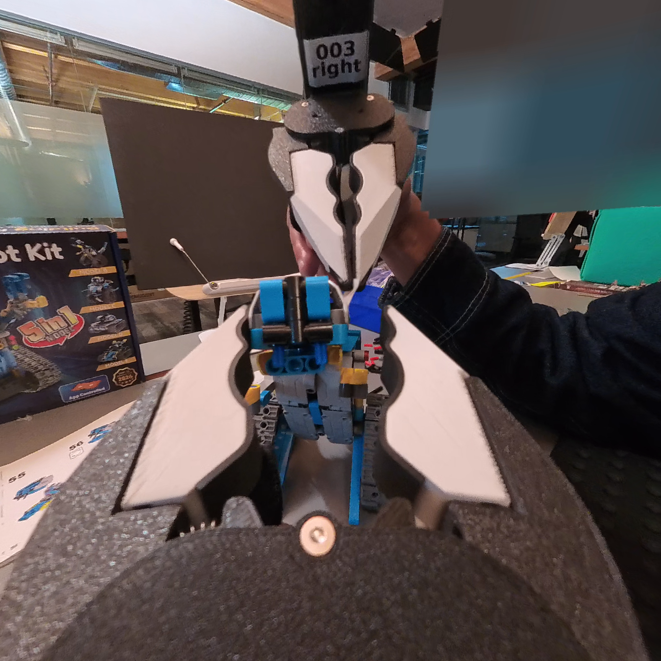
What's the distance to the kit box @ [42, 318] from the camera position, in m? about 0.356 meters
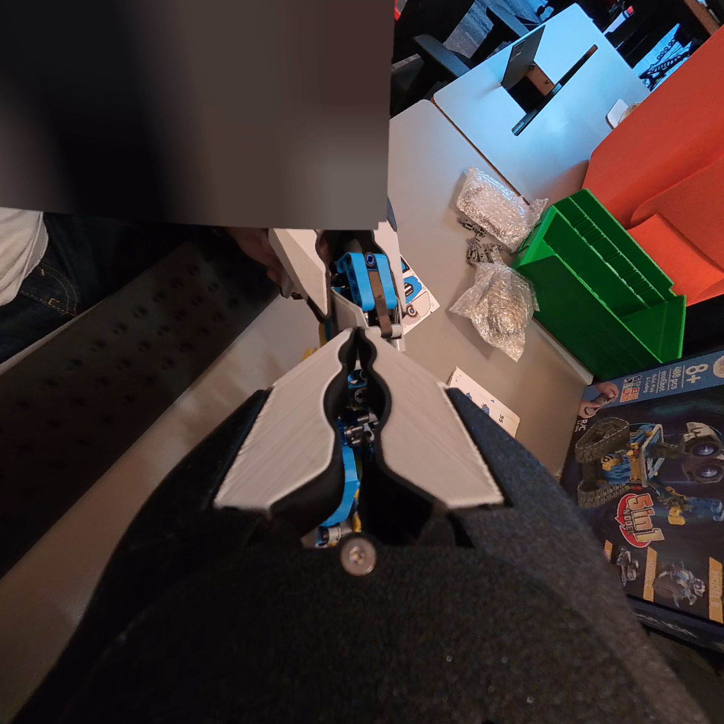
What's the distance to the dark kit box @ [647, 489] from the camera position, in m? about 0.343 meters
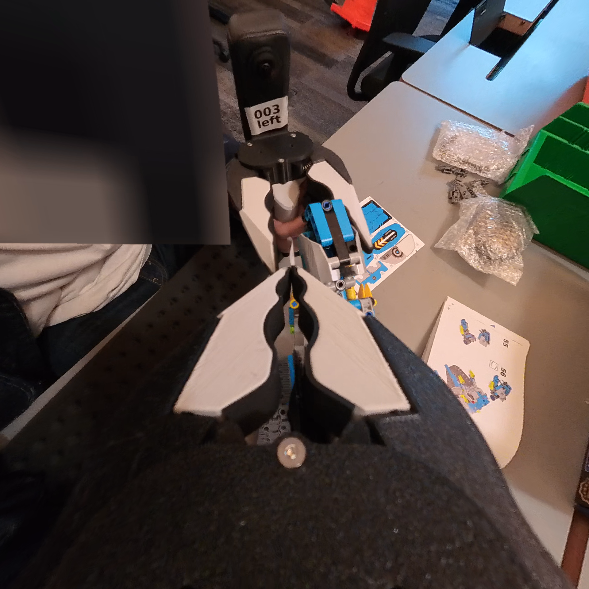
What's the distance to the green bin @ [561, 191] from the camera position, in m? about 0.351 meters
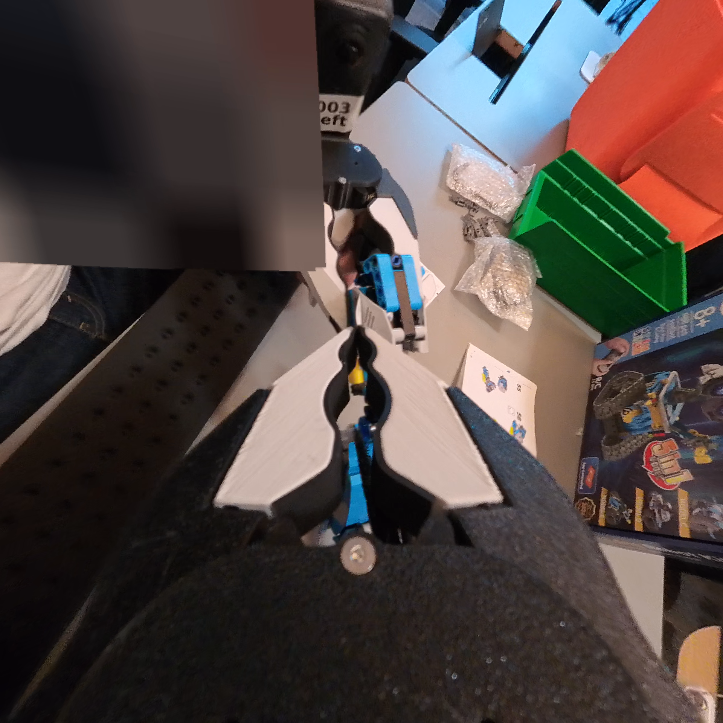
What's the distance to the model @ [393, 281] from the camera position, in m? about 0.170 meters
